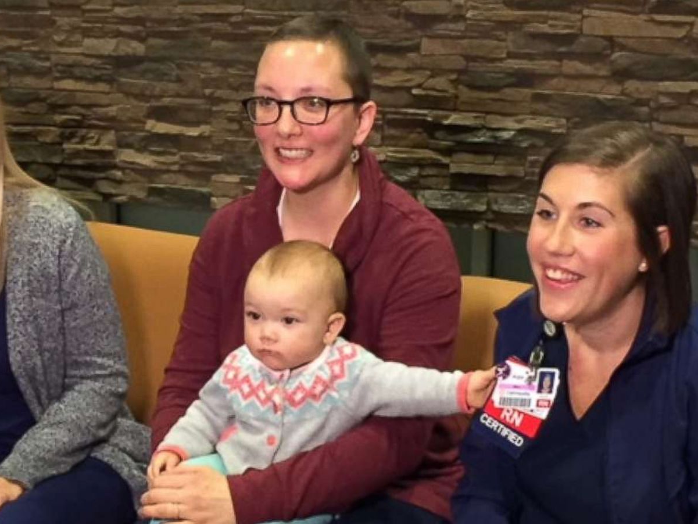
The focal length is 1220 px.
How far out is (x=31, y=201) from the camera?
109 inches

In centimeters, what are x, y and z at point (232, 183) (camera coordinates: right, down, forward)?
(-33, -22, 345)

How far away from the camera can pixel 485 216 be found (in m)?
3.10

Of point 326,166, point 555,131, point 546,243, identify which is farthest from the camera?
point 555,131

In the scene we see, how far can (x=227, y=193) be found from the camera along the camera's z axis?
3473 mm

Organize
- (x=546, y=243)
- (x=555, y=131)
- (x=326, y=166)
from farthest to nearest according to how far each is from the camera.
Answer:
(x=555, y=131)
(x=326, y=166)
(x=546, y=243)

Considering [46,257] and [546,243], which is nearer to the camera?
[546,243]

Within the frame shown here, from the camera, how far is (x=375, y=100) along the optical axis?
3131mm

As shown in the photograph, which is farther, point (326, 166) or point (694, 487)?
point (326, 166)

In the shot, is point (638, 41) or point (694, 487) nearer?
point (694, 487)

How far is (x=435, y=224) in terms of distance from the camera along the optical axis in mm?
2448

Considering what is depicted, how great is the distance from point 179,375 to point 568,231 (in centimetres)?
96

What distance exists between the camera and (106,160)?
11.9ft

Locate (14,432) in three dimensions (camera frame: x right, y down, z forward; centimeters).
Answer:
(-77, 39, 279)

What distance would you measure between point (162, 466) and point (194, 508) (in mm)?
135

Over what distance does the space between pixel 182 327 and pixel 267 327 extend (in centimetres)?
44

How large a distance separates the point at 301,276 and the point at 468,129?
3.17ft

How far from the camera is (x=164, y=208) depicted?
145 inches

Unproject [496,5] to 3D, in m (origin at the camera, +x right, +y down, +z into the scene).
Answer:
(0.35, -0.62, 2.94)

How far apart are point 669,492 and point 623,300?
328 millimetres

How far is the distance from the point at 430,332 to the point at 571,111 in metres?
0.83

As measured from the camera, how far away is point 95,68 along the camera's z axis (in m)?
3.57

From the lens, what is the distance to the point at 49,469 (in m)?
2.66
